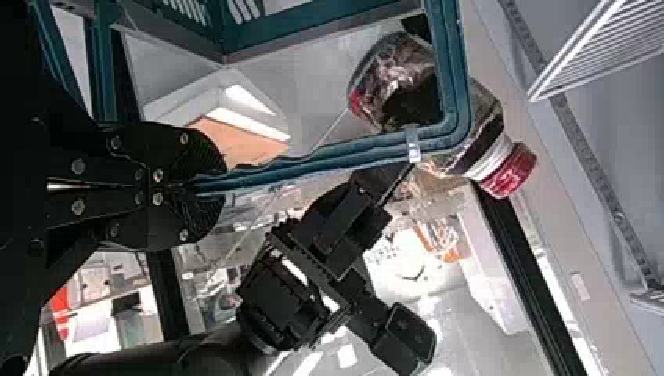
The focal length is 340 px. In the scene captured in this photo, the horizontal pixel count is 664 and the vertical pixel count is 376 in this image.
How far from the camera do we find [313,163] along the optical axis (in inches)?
6.41

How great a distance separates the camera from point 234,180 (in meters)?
0.168

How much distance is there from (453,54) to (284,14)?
0.241 metres

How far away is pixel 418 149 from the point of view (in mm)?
151

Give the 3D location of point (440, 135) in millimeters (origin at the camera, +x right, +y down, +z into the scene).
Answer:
(47, -22, 148)

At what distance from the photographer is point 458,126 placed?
0.481 feet

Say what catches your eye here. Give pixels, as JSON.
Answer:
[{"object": "held bottle", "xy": [484, 133]}]

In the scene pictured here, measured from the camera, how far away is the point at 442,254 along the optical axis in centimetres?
98.2

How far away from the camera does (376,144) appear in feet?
0.506

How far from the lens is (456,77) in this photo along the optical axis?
14.5cm

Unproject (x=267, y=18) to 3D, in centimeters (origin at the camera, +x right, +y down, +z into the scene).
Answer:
(-6.5, -16.9, 33.9)

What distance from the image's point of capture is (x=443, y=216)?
99.8 centimetres
